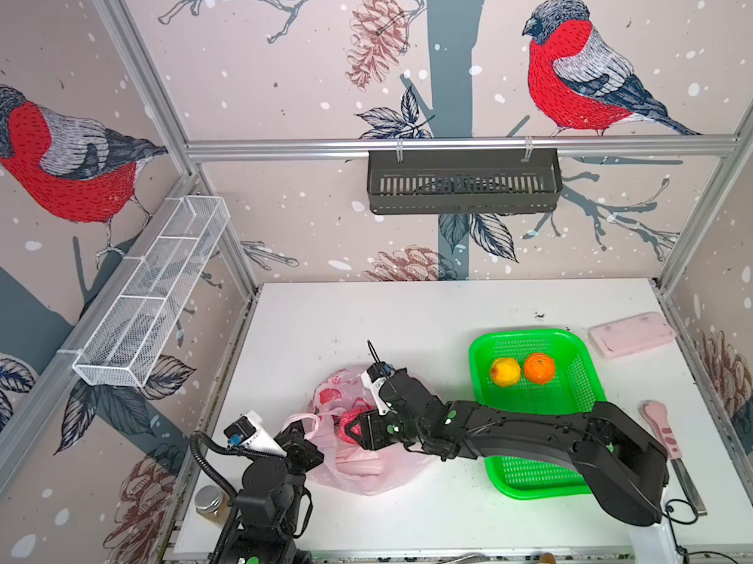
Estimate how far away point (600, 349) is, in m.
1.076
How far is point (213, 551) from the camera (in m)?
0.576
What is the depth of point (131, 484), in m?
0.803
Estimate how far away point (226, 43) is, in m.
0.823
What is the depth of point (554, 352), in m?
1.019
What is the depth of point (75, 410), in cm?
69.0
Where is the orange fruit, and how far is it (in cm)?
(539, 367), 98.7 cm
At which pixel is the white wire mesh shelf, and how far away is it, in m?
(123, 342), 0.722 m
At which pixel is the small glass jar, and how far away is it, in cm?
(212, 497), 75.0 cm
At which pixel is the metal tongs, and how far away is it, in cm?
(471, 559), 78.2 cm
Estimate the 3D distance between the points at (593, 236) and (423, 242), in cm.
46.8
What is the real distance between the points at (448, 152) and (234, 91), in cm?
46.0
